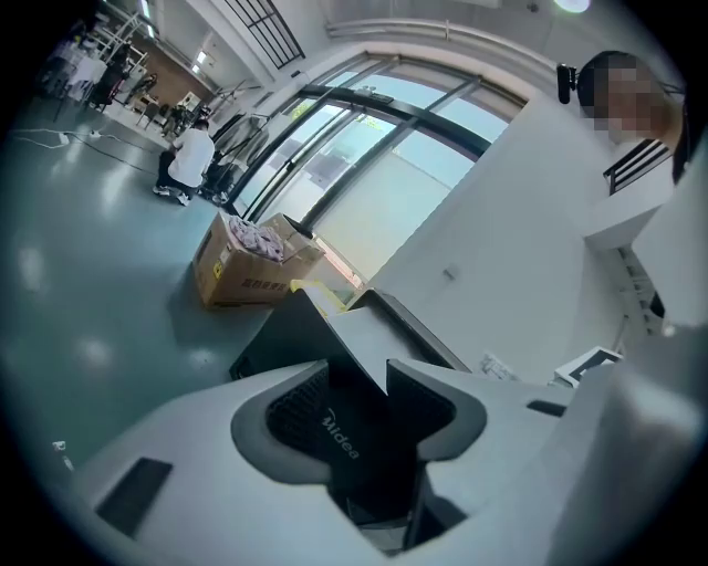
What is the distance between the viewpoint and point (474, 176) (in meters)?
1.023

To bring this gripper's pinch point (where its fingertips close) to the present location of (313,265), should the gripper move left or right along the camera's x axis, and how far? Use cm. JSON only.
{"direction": "left", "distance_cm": 36.1}

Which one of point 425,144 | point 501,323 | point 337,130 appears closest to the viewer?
point 501,323

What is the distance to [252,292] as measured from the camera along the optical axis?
3.494ft

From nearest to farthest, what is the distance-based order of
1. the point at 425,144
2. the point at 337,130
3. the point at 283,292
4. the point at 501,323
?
the point at 501,323, the point at 283,292, the point at 425,144, the point at 337,130

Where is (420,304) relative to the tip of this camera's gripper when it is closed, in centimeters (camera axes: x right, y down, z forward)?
(43.3, 11.0, 97.0)

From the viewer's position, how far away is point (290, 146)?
194.3 cm

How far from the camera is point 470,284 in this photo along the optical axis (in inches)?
39.37

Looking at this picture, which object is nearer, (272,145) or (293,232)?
(293,232)

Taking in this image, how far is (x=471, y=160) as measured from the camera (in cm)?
135.2

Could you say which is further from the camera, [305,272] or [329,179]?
[329,179]

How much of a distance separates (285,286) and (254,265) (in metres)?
0.404

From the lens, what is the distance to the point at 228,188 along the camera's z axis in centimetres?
201.6

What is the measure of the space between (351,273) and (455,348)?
3.486 ft

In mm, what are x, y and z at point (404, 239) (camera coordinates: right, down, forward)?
(441, -373, 1459)

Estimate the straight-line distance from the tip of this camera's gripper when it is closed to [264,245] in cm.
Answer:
103.5

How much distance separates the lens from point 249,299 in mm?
1082

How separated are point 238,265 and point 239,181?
2221 mm

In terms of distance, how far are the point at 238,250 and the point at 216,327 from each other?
0.492 metres

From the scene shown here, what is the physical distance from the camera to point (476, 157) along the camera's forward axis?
1.292 meters

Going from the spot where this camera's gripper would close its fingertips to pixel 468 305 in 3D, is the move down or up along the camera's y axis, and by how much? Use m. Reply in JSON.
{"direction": "down", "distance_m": 0.117}

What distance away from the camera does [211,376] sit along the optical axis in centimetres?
60.0

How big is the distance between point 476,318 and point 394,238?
3.096 feet

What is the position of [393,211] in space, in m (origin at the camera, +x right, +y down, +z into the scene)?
(0.360, -0.659, 1.513)

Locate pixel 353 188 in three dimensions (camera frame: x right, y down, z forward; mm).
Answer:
(-23, -981, 1650)

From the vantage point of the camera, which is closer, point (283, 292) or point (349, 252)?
point (283, 292)

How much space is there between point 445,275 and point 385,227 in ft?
2.418
